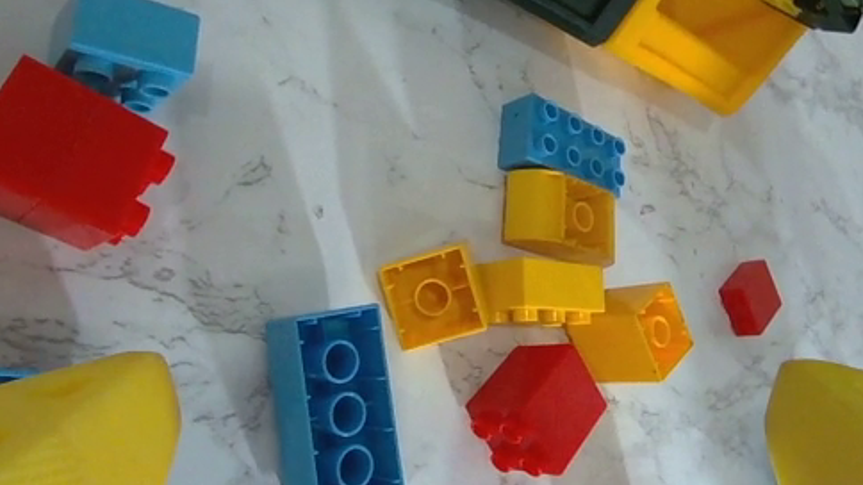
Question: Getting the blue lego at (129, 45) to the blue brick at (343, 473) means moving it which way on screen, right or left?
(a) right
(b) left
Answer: (a) right

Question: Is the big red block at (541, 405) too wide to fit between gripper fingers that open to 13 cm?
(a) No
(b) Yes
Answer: (a) No

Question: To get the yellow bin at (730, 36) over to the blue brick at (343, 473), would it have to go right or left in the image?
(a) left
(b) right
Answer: (a) left

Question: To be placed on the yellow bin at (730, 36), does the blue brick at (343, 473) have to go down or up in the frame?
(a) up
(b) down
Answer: (a) up

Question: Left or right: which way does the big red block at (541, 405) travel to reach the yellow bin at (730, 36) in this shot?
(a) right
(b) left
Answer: (a) right

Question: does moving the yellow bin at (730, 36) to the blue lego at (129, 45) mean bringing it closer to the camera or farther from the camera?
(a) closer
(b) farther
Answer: (a) closer

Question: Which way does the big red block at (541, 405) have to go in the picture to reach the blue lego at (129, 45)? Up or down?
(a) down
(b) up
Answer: (b) up

